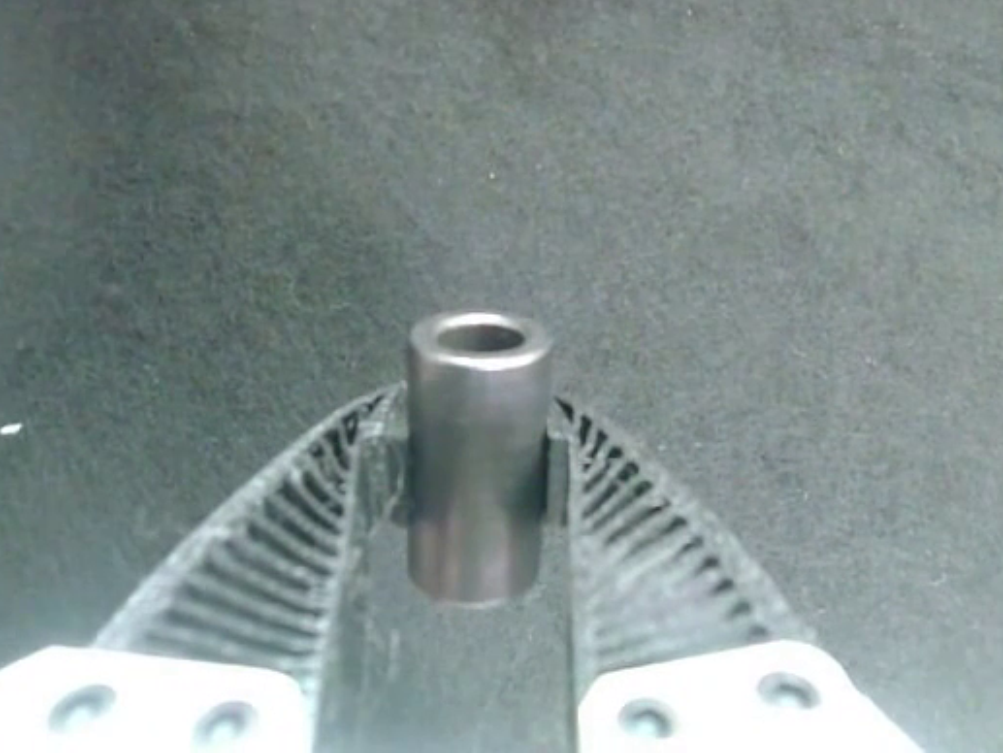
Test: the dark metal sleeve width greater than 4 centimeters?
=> No
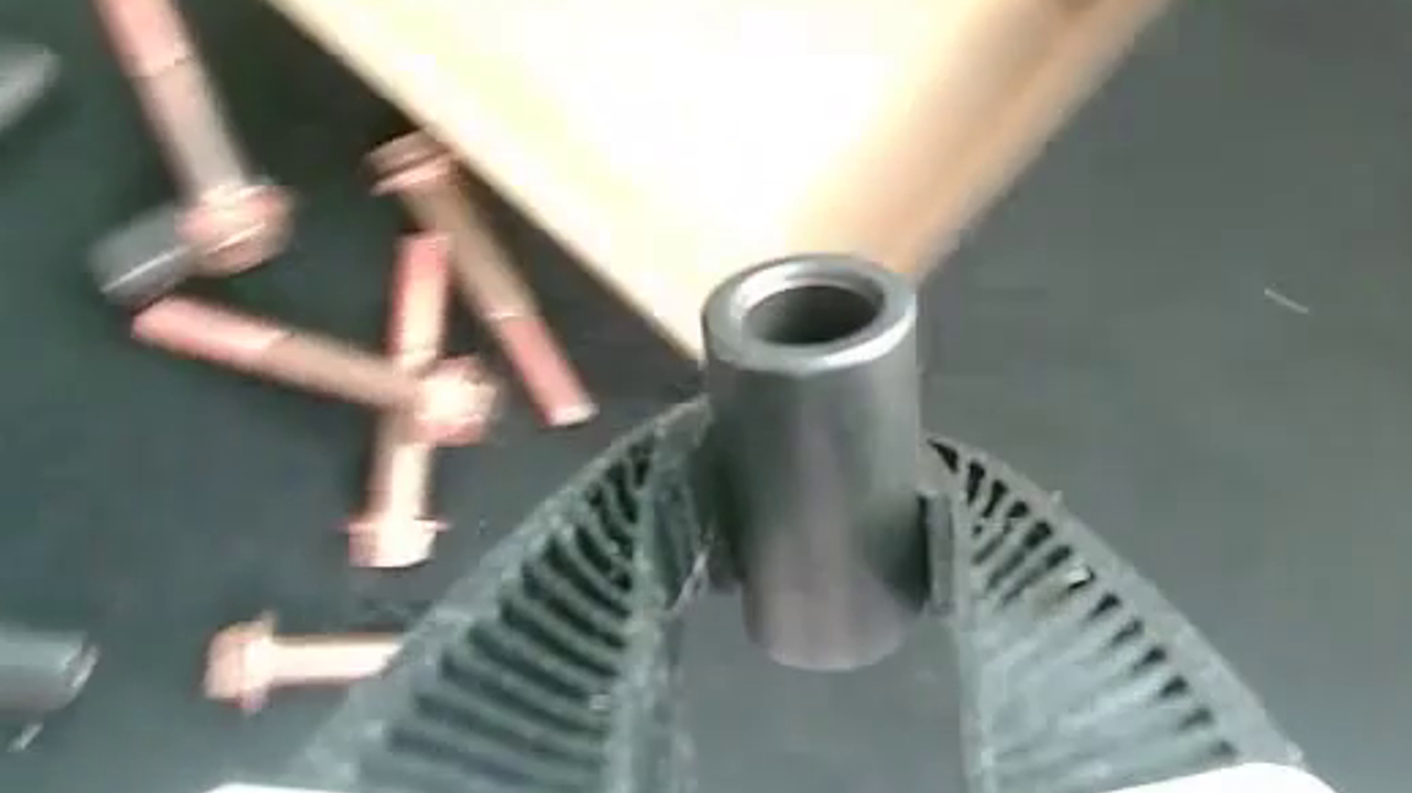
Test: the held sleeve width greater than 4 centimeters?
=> No
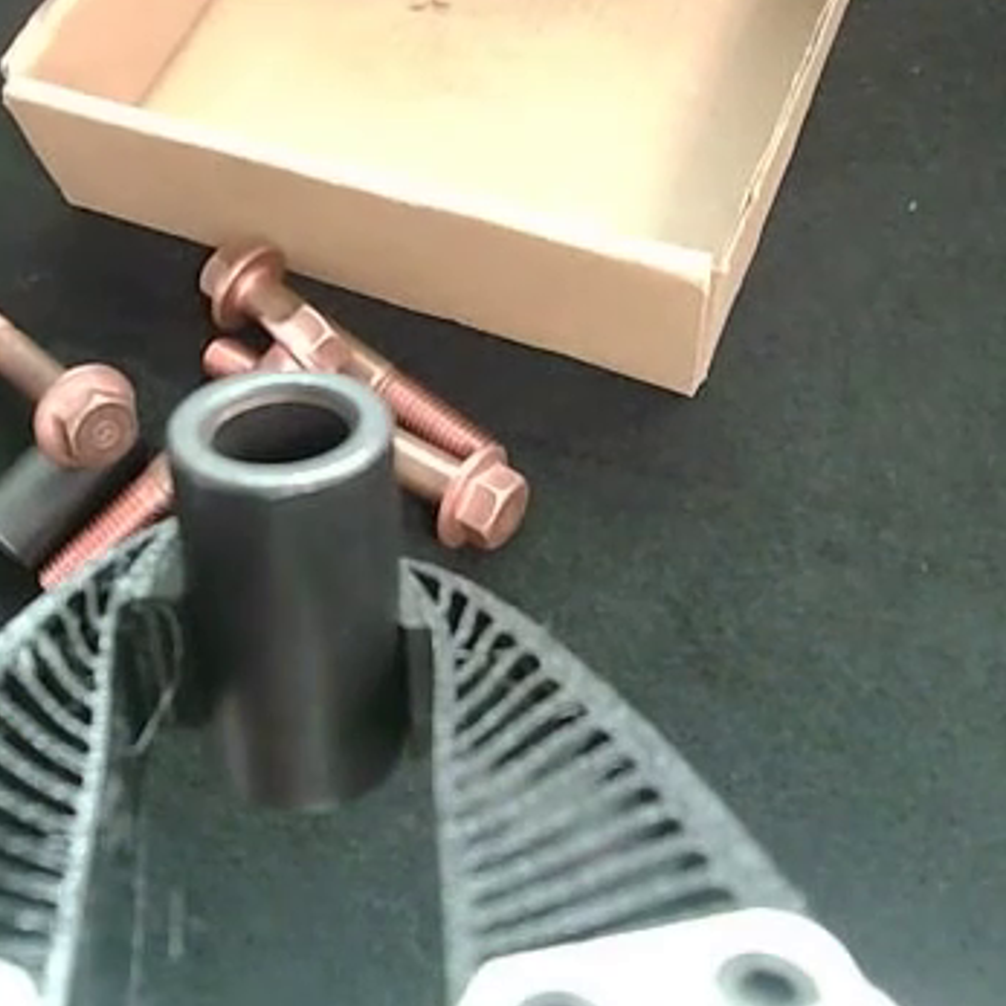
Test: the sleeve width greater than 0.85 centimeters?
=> Yes
